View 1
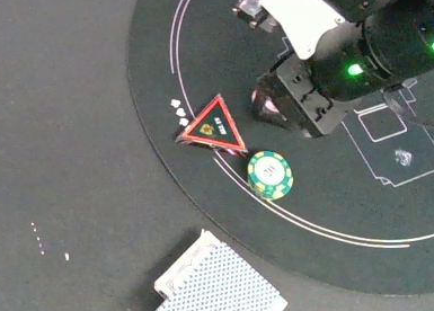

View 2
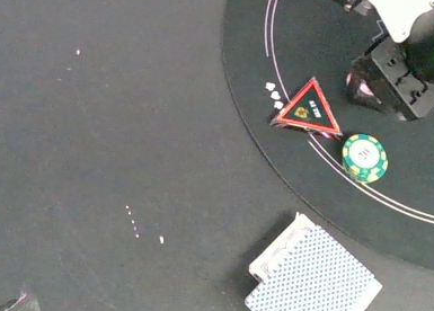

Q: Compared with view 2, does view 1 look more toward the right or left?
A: right
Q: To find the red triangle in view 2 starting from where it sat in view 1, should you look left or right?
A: right
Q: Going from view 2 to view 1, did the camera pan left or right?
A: right
